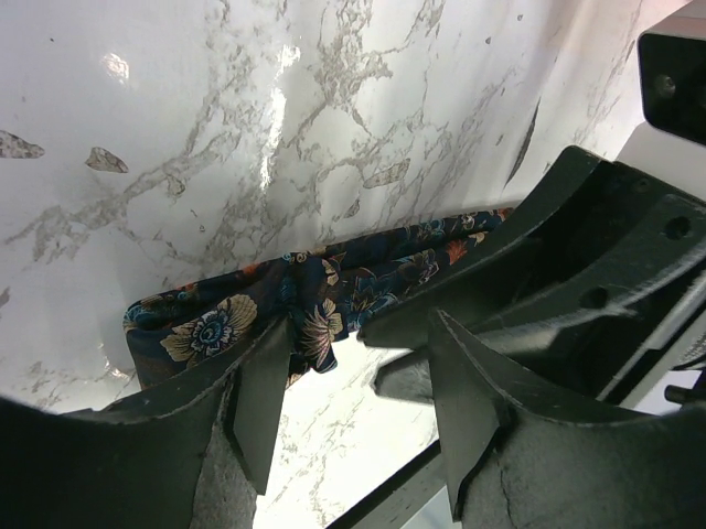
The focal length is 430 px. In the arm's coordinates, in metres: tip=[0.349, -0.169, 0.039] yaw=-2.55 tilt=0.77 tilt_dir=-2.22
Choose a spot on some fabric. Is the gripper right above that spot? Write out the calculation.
Fabric: pixel (329, 287)
Spot straight below the gripper: (335, 305)
Offset right in the picture ≈ -0.001 m
Offset up in the picture ≈ 0.008 m
Picture right, in the arm's axes = (cos(yaw), sin(yaw)) = (cos(-2.55), sin(-2.55)) = (-0.830, -0.558)
Picture up, in the arm's axes = (-sin(yaw), cos(yaw)) = (0.558, -0.830)
Move = offset right · picture right + offset up · picture up = -0.001 · (-0.830, -0.558) + 0.008 · (0.558, -0.830) = (0.005, -0.006) m
New position = tip + move = (0.349, -0.169) + (0.005, -0.006) = (0.354, -0.175) m
Distance to move = √(0.005² + (-0.006)²) = 0.008 m
Lined up (within 0.02 m)? 0.008 < 0.02, so yes
